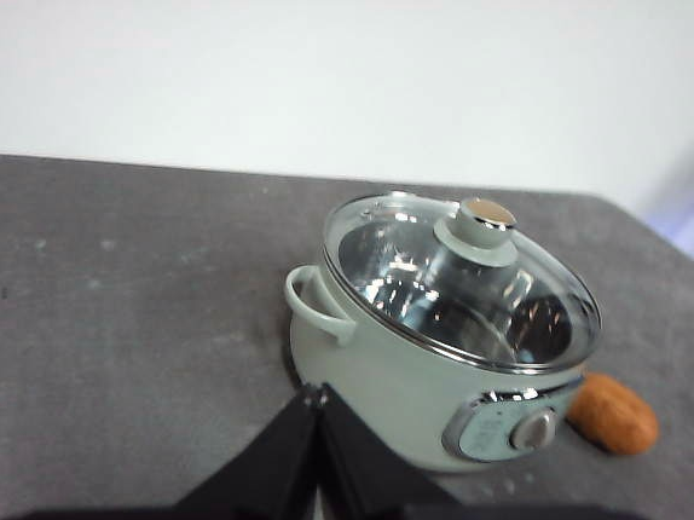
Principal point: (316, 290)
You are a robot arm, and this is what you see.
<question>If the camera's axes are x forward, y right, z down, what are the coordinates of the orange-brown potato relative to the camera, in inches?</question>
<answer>(19.9, 10.6, 4.4)</answer>
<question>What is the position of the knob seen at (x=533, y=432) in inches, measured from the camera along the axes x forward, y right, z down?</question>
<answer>(15.5, 6.1, 4.0)</answer>
